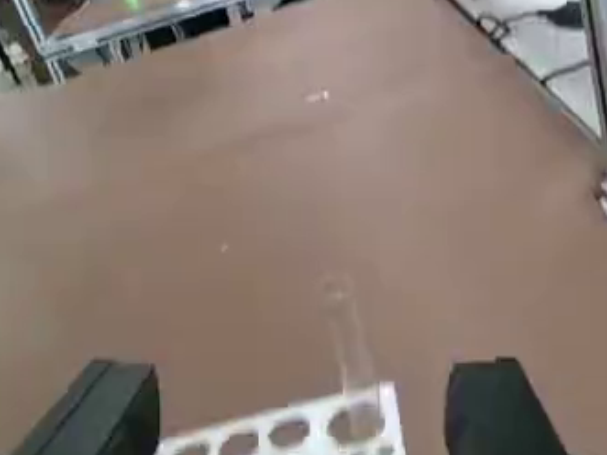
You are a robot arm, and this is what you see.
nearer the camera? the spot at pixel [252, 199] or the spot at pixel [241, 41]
spot at pixel [252, 199]
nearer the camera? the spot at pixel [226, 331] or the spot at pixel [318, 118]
spot at pixel [226, 331]
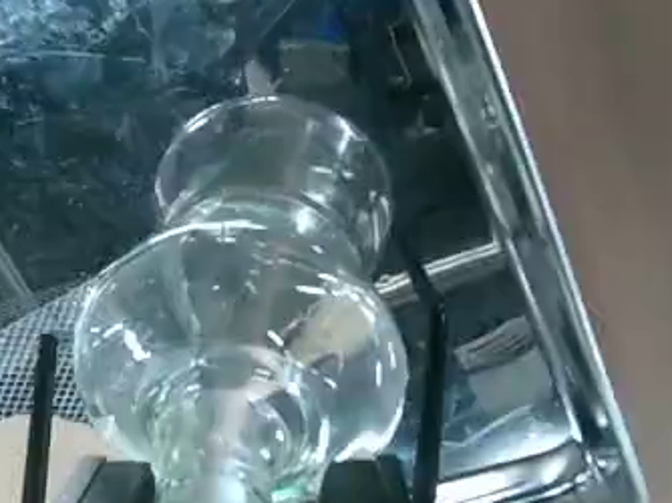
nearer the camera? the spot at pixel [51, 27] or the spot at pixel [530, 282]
spot at pixel [51, 27]
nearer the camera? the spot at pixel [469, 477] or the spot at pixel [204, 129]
spot at pixel [204, 129]
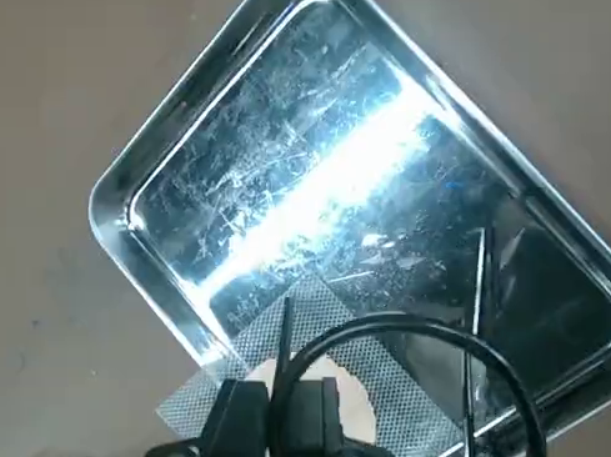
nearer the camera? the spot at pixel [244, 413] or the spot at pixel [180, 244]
spot at pixel [244, 413]
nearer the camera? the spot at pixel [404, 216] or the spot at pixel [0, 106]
spot at pixel [404, 216]
